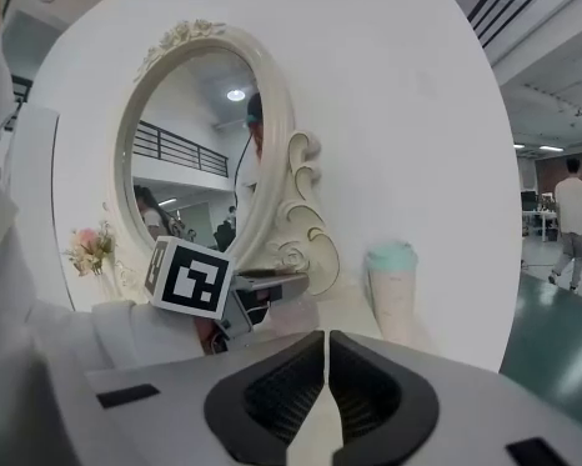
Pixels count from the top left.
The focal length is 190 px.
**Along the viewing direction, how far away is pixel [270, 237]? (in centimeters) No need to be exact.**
Around 36 centimeters.

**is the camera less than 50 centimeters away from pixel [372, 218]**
Yes.

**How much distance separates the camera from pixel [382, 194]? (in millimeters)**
Around 320 millimeters.

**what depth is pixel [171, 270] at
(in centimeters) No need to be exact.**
Around 15 centimeters.

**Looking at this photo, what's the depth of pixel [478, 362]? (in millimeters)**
Around 292 millimeters.

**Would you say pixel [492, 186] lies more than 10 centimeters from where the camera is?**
Yes.

